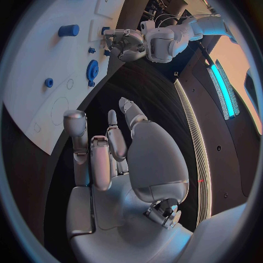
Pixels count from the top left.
How long would a straight line from the gear located at [92, 69] to the point at [71, 80] be? 8.4 centimeters.
Is the gap between the camera and the gear located at [92, 69] smaller than 10 centimeters? (Y/N) N.
Let me know the depth of the point at [180, 80]. 217.1 centimeters.
